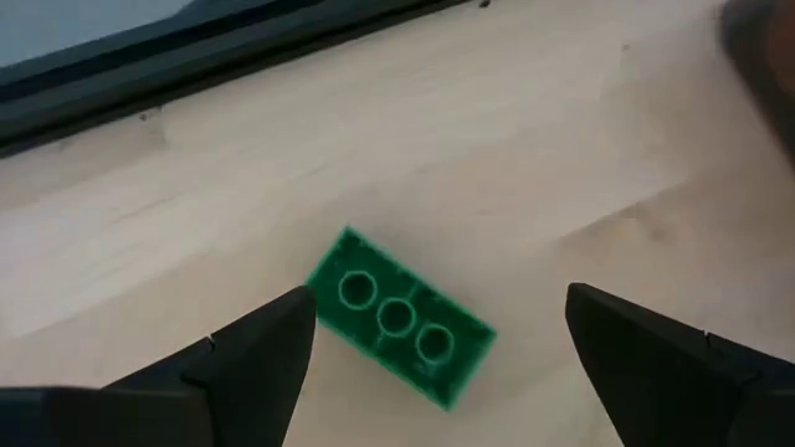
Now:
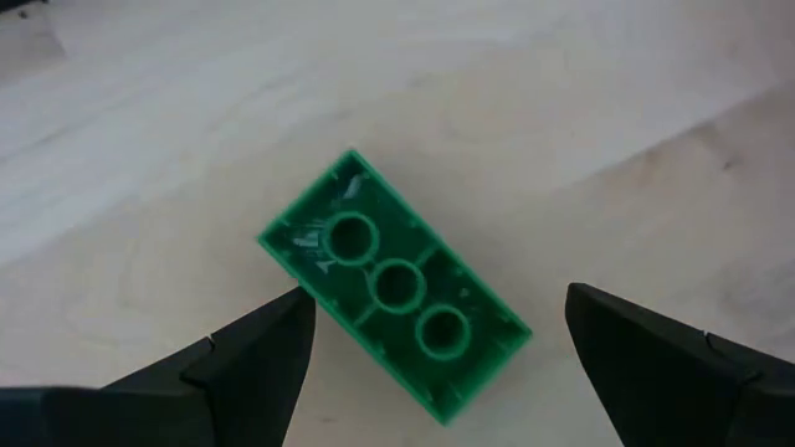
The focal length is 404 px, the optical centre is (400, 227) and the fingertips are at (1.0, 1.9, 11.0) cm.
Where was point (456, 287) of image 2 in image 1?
[438, 310]
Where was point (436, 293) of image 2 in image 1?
[424, 317]
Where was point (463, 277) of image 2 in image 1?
[441, 302]
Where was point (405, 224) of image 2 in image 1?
[394, 273]
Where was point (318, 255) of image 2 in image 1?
[336, 304]
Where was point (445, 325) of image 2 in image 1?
[437, 340]
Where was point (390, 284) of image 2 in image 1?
[391, 317]
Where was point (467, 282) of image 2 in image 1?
[445, 305]
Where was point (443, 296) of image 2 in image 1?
[430, 318]
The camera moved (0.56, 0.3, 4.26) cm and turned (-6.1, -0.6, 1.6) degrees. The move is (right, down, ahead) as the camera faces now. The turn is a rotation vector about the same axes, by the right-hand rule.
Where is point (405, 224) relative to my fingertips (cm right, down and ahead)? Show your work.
Same point in image 1: (394, 273)
Lens distortion: small
With the camera's turn undone = (394, 273) rotated by (6.1, 0.6, -1.6) degrees = (399, 230)
Parallax in x = 399 - 405 = -6 px, too small to triangulate
Depth by eye ≈ 10.9 cm
Right of the camera = (x - centre x) × depth / focal length = (405 - 400) × 10.9 / 404 = 0.1 cm
Down from the camera = (y - centre y) × depth / focal length = (224 - 227) × 10.9 / 404 = -0.1 cm
From the fingertips = (right, down, depth) - fingertips = (0.1, -0.1, 10.9) - (1.0, 1.9, 11.0) = (-0.9, -2.0, -0.1) cm
Between the fingers? no
